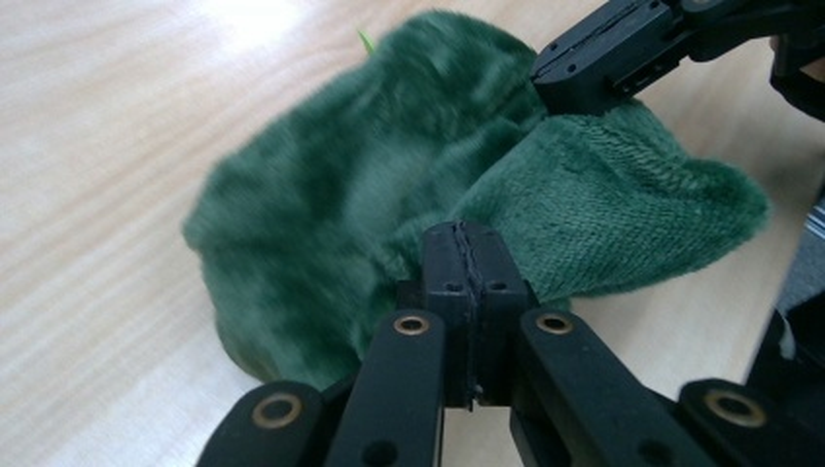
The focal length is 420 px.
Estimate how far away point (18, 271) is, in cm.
16.0
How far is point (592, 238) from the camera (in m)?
0.118
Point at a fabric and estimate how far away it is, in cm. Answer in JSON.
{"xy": [423, 144], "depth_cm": 15.0}
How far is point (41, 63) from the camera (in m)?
0.202
